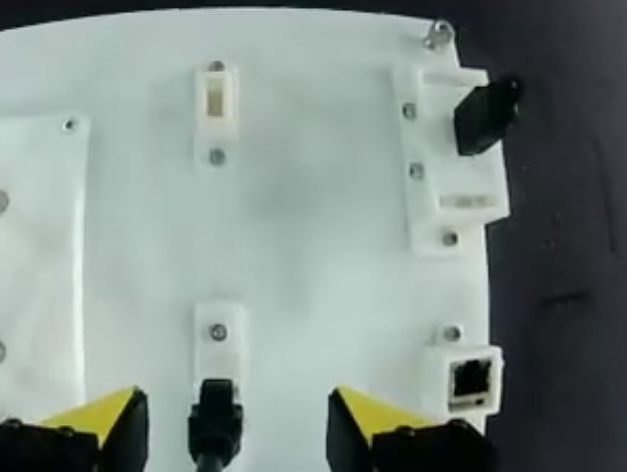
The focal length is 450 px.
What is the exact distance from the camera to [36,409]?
0.116 m

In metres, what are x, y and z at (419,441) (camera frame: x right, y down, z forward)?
(0.022, 0.040, 0.079)

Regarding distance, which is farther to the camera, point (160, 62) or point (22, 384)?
point (160, 62)

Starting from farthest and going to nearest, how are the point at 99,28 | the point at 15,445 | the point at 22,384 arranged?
the point at 99,28 > the point at 22,384 > the point at 15,445

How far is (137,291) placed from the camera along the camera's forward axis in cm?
13.2

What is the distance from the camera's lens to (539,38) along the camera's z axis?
0.181 metres

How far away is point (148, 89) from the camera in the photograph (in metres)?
0.141

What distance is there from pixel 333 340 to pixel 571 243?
0.113 m

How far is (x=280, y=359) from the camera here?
0.451ft

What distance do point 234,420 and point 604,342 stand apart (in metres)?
0.166

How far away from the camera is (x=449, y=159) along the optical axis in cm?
13.2

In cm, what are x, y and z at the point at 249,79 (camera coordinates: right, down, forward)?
(-2.1, -5.4, 14.7)

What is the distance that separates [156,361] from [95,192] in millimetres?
59

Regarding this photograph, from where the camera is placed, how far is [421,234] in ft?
0.480

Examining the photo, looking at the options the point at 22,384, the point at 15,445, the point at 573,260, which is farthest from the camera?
the point at 573,260

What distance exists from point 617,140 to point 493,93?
5.15 inches

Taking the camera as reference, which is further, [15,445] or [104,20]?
[104,20]

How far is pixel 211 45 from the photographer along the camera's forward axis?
5.77 inches

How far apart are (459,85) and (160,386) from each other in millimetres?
137

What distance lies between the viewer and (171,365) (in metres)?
0.131

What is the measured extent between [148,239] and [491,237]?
0.124m

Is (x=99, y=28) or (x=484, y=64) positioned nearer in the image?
(x=99, y=28)

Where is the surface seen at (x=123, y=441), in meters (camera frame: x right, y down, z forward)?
(-0.041, 0.046, 0.085)
